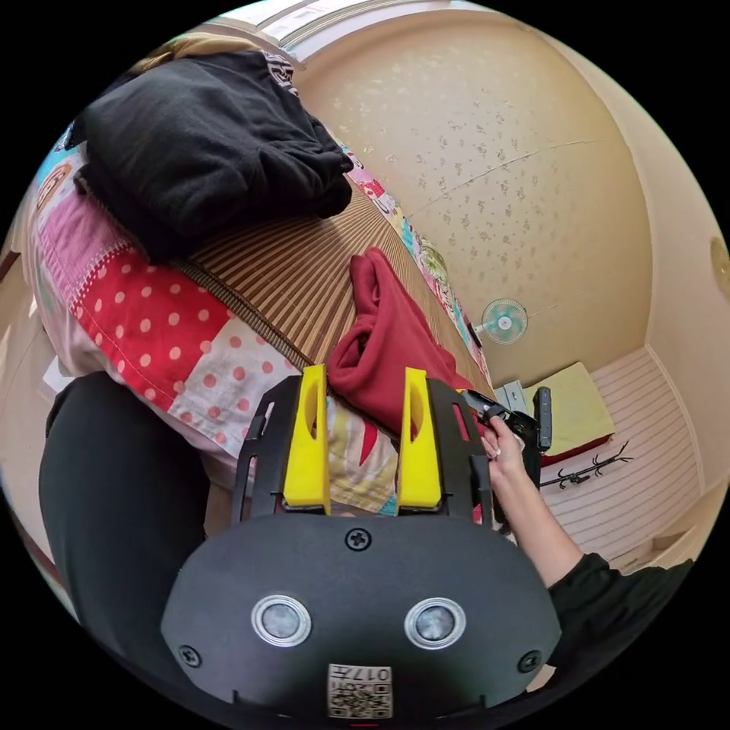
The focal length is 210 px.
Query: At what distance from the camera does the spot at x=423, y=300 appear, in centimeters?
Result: The depth is 68.3 centimeters.
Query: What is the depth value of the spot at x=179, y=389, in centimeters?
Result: Somewhere near 10.5 centimeters.
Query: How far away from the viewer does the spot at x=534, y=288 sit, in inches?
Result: Roughly 56.4 inches.
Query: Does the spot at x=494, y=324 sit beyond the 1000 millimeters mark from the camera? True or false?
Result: True
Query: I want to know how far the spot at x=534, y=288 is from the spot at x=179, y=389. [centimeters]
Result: Around 217.9 centimeters.
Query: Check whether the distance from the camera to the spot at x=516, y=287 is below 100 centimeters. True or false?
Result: False
